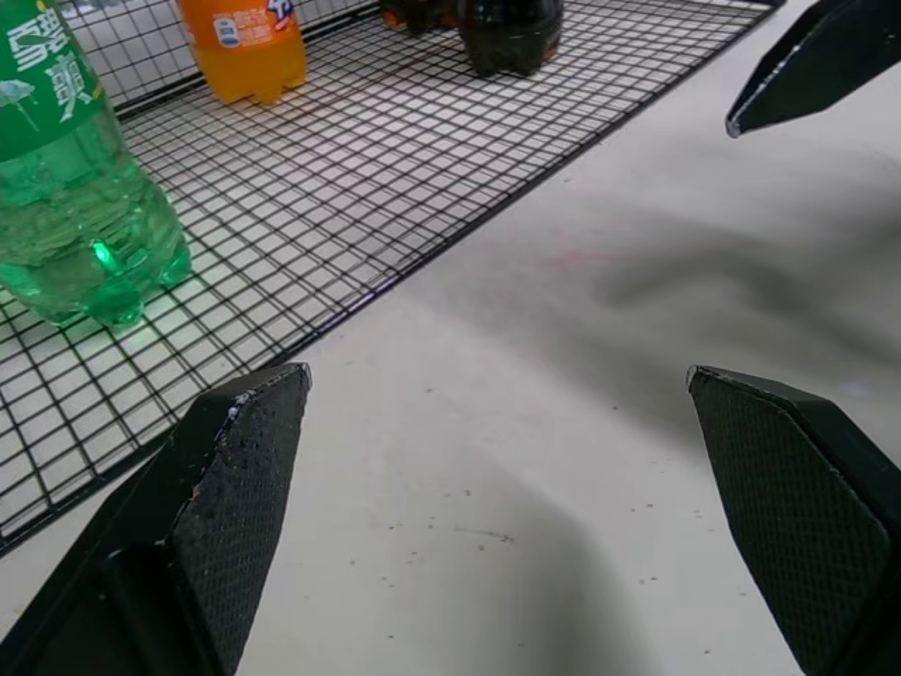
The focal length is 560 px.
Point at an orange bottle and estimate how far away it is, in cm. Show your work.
Location: (247, 42)
Opposite edges: (193, 52), (304, 52)
Span in the image = 304 - 193 = 111 px
True span ≈ 6.3 cm
Depth = focal length · true span / span in the image = 560 · 6.3 / 111 = 31.8 cm
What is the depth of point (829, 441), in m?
0.069
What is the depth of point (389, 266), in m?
0.214
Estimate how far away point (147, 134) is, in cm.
33.8
